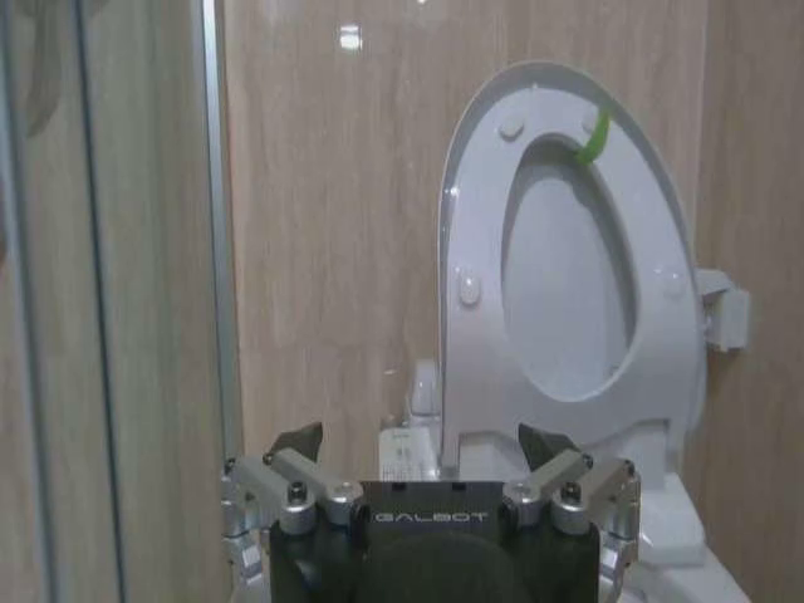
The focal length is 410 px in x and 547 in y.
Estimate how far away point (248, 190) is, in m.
0.880
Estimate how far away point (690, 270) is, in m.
0.594
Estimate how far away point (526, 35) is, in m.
0.891
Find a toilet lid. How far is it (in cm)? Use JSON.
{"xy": [573, 333], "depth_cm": 65.7}
